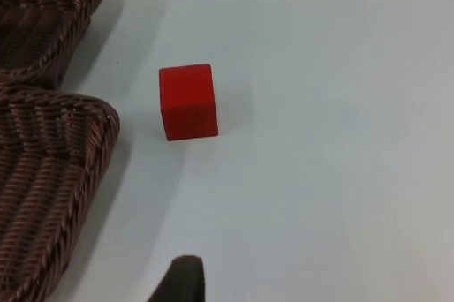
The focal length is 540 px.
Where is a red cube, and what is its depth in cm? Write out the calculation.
Pixel: (188, 111)
Edges: (183, 66), (191, 138)
Span in pixels = sqrt((191 - 183)**2 + (138 - 66)**2) = 72 px
True span ~ 6.5 cm
Distance from the camera = focal length * true span / span in pixels = 540 * 6.5 / 72 = 48.8 cm
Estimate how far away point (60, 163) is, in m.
0.475
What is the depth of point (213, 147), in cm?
49.0
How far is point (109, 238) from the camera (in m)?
0.439
